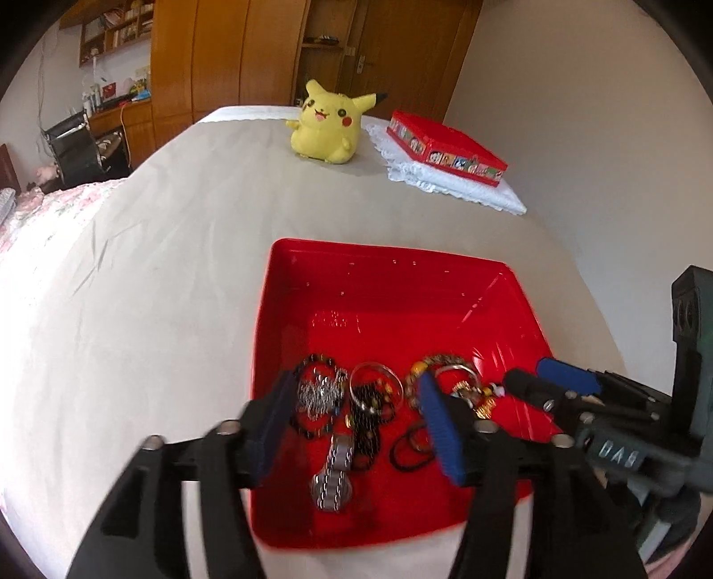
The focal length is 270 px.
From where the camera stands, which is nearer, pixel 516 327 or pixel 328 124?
pixel 516 327

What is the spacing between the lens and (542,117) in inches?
36.90

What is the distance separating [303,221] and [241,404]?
0.798ft

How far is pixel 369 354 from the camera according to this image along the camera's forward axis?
0.818 feet

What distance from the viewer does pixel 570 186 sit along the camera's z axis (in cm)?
87.5

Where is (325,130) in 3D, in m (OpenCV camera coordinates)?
(-0.055, -0.299, 0.405)

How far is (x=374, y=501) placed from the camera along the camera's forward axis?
0.554 feet

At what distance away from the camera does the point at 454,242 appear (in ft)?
1.286

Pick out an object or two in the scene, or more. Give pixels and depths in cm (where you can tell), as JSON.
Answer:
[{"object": "metal watch", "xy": [334, 472], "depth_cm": 17.1}, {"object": "yellow Pikachu plush", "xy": [330, 123], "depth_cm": 39.2}, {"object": "red box", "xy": [446, 149], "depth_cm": 47.6}, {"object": "silver chain necklace", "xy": [320, 392]}, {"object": "red plastic tray", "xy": [383, 272], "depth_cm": 26.8}, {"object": "folded white cloth", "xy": [459, 187], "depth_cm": 49.1}]

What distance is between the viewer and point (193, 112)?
1328 mm

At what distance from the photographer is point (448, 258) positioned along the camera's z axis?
0.260m

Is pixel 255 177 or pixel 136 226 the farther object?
pixel 255 177

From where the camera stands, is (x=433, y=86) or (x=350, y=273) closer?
(x=350, y=273)

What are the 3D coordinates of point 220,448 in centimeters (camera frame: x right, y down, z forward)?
(-3.9, 4.1, 6.3)

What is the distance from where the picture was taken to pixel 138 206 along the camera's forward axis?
31.0 centimetres

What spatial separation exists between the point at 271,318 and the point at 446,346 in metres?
0.175

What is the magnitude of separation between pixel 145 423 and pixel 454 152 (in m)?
0.650

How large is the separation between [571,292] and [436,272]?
35.0 centimetres
